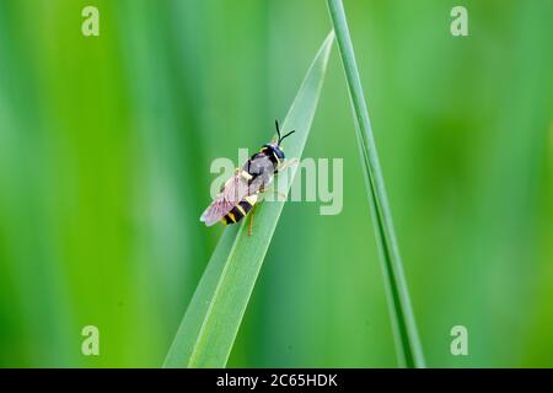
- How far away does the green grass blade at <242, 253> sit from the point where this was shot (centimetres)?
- 9.4 cm
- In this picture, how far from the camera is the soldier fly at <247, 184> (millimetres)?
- 114 mm
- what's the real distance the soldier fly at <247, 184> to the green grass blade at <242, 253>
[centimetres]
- 2.2 cm
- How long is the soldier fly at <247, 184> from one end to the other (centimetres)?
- 1.6 cm
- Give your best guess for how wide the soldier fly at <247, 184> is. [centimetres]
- 0.4 cm
